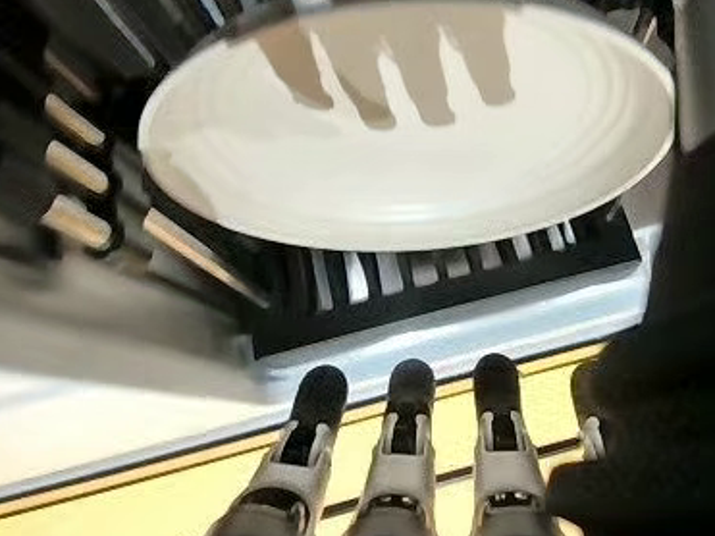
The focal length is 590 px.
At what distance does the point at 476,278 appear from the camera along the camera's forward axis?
31.3 cm

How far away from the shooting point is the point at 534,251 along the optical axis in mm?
313

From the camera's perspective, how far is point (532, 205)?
288 mm

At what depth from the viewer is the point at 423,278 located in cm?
31.6

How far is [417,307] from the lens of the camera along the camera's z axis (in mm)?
312

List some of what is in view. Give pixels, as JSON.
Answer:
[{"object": "white plate", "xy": [417, 112]}]
